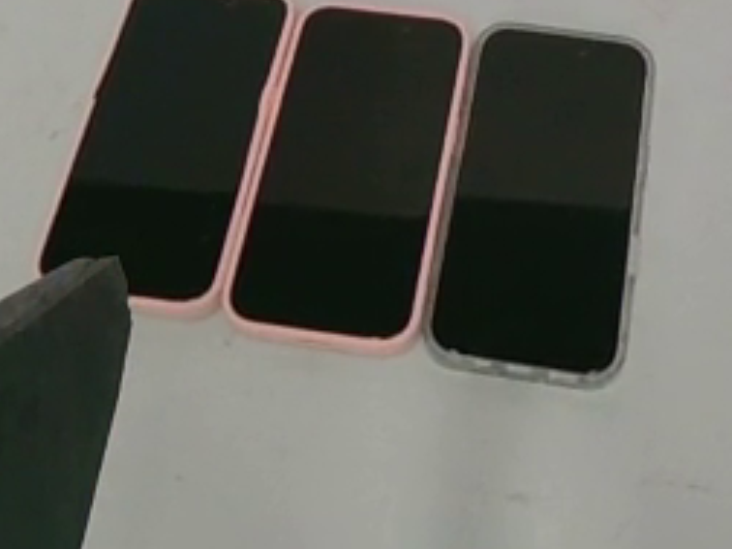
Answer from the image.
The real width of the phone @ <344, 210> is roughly 7.1 centimeters.
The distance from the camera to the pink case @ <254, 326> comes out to 42.4 centimeters.
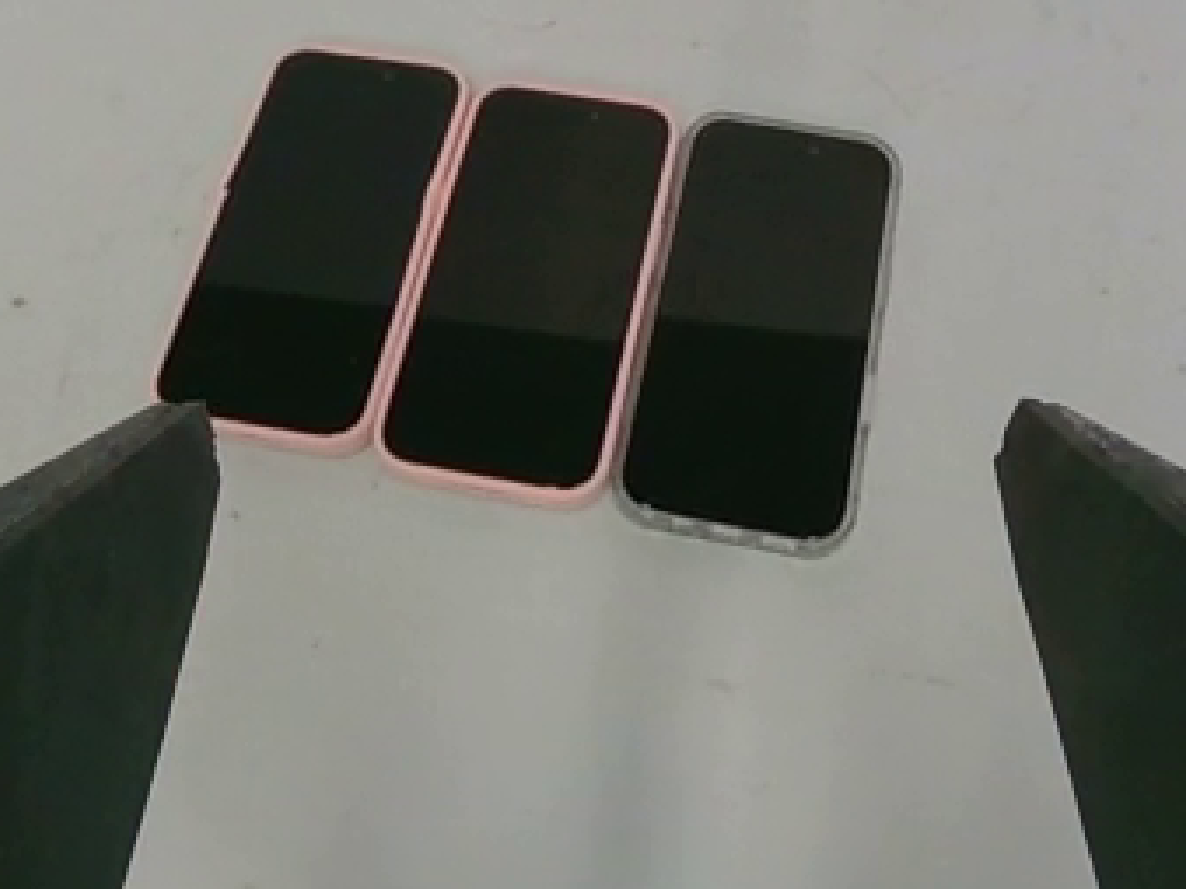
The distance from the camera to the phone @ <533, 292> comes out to 45.6 centimeters.
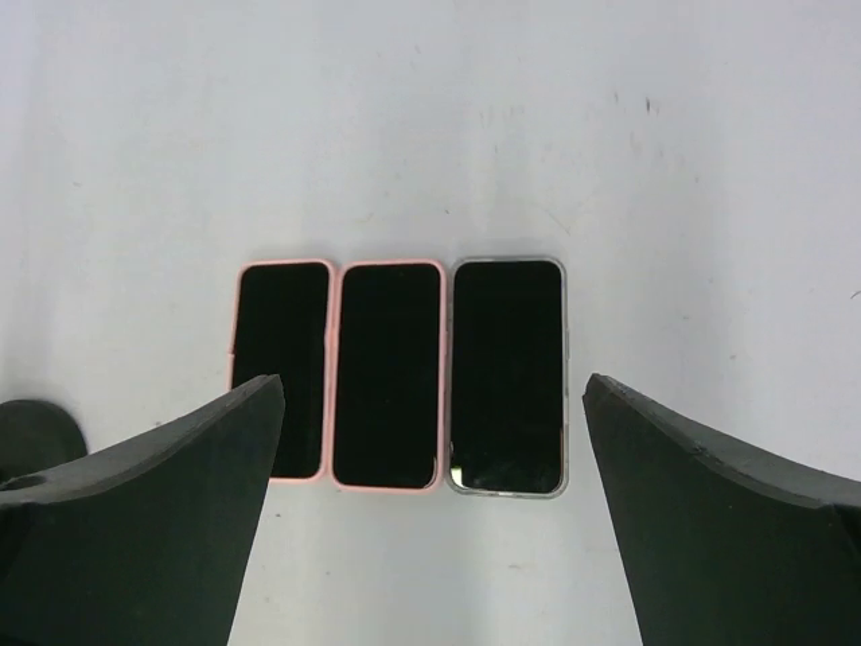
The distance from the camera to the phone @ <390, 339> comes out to 35.4 centimeters.
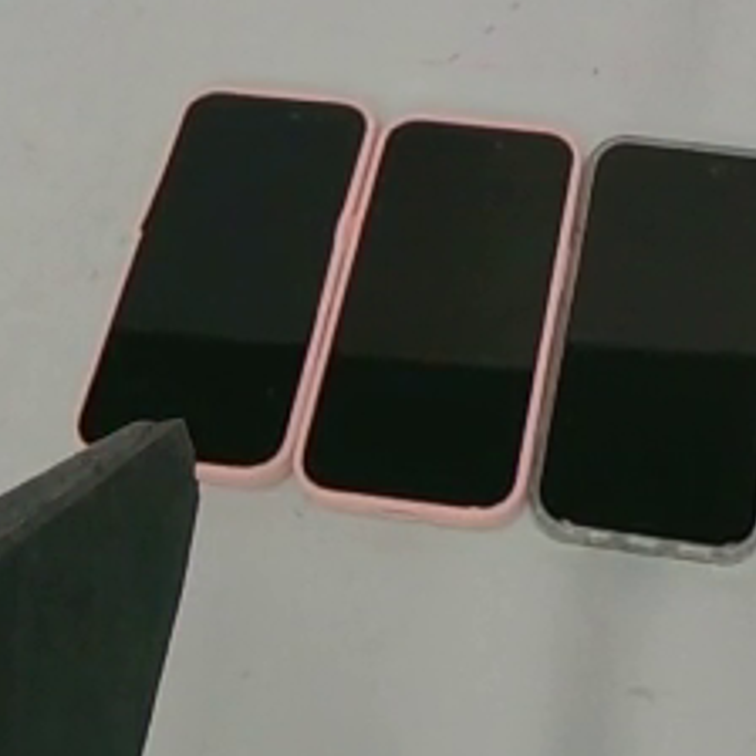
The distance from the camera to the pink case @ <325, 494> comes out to 42.2 centimeters.
